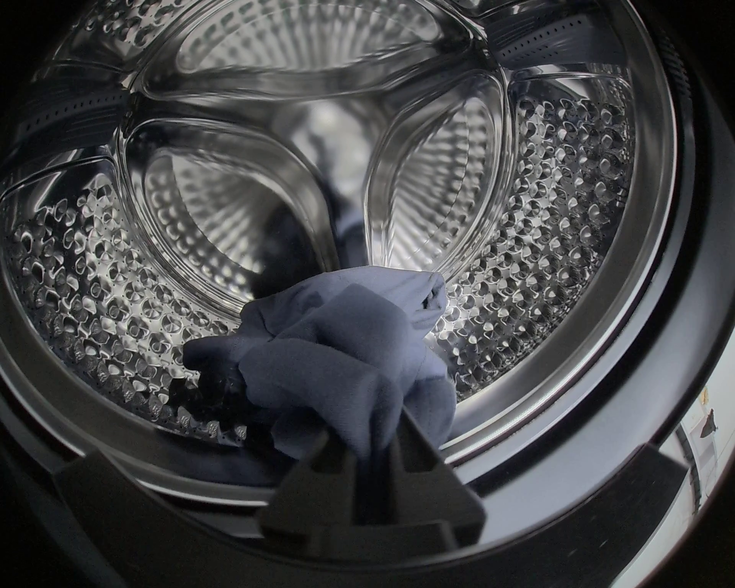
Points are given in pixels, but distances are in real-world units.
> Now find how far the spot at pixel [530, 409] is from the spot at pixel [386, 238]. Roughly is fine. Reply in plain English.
In the real scene, the spot at pixel [386, 238] and the spot at pixel [530, 409] are separated by 20 centimetres, point to point.
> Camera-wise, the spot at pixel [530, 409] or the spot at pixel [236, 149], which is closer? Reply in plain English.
The nearer to the camera, of the spot at pixel [530, 409] and the spot at pixel [236, 149], is the spot at pixel [530, 409].
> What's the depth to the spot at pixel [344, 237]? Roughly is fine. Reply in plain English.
The spot at pixel [344, 237] has a depth from the camera of 21 centimetres.
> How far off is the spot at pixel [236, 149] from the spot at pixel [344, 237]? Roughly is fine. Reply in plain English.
The direct distance between the spot at pixel [344, 237] and the spot at pixel [236, 149] works out to 14 centimetres.
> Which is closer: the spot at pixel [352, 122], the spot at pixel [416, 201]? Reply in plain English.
Between the spot at pixel [352, 122] and the spot at pixel [416, 201], the one more in the foreground is the spot at pixel [352, 122].
